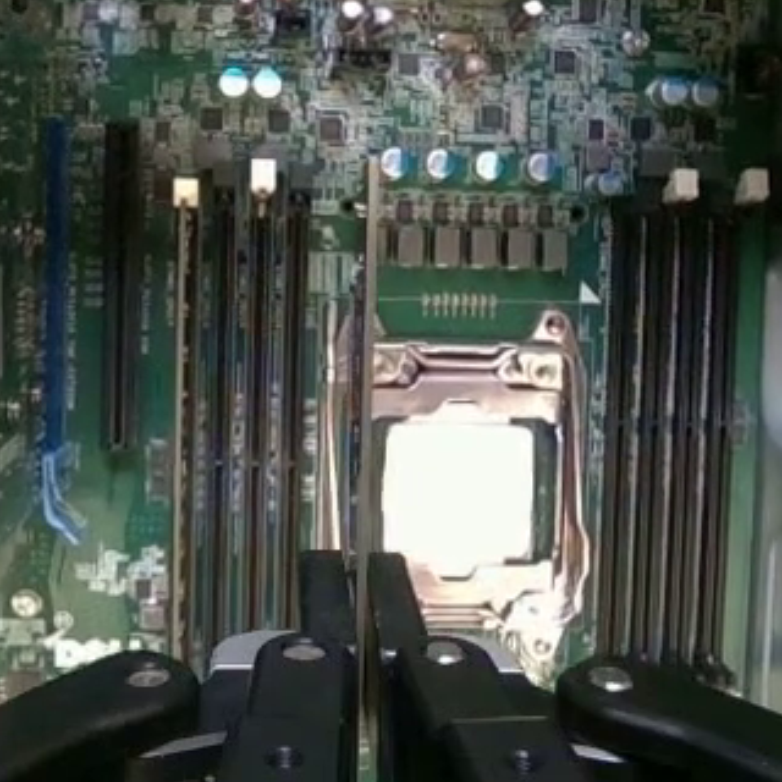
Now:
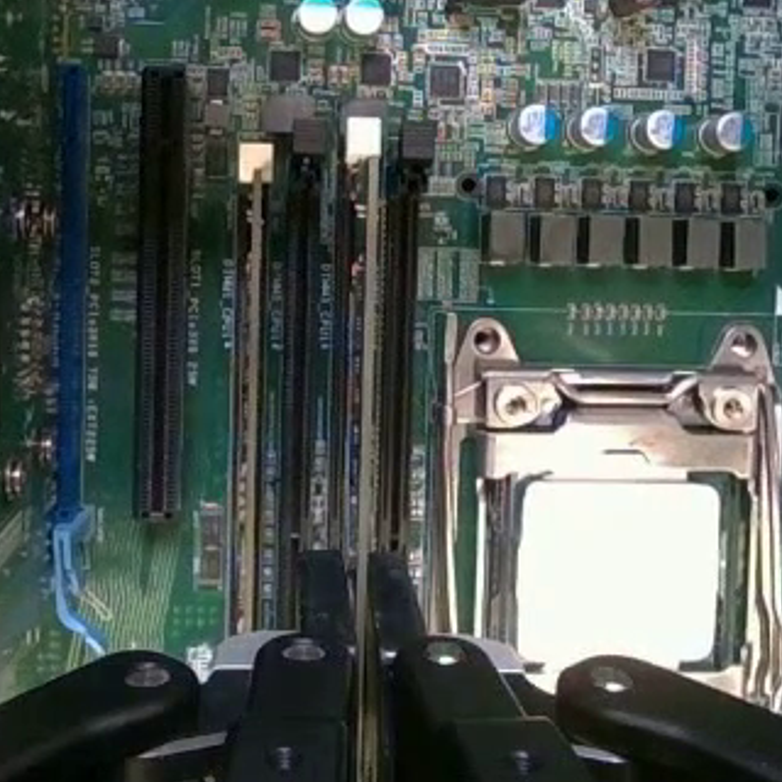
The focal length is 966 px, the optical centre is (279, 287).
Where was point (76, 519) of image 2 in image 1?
[59, 450]
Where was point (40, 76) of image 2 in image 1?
[31, 132]
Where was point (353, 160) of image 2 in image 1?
[256, 190]
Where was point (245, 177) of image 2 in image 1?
[176, 203]
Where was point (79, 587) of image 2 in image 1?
[61, 499]
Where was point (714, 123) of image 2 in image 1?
[528, 160]
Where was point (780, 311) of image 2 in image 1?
[583, 300]
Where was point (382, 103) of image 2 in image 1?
[283, 146]
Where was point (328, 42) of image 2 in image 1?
[244, 102]
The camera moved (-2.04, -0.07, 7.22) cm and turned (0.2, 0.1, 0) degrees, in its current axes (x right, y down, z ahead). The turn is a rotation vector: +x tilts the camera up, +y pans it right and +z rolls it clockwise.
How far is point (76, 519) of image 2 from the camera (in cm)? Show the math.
Same point in image 1: (59, 450)
Lens distortion: small
Without the rotation = (59, 450) rotated by (-0.2, -0.1, 0) degrees = (57, 454)
Disparity in y = 454 - 519 = -65 px
Pixels from centre = 454 - 287 = 167 px
Depth = (focal length * move down - pixels from centre * move ahead) / disparity = (966 * (-0.07) - 167 * 7.22) / (-65) = (-67.62 - 1205.74) / (-65) = -1273.36 / (-65) = 19.6 cm
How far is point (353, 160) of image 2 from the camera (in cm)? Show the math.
Same point in image 1: (256, 190)
Lens distortion: small
Without the rotation = (256, 190) rotated by (-0.2, -0.1, 0) degrees = (254, 193)
Disparity in x = 254 - 353 = -99 px
Pixels from centre = 254 - 279 = -25 px
Depth = (focal length * move right - pixels from centre * move ahead) / disparity = (966 * (-2.04) - (-25) * 7.22) / (-99) = (-1970.64 - (-180.5)) / (-99) = -1790.14 / (-99) = 18.1 cm
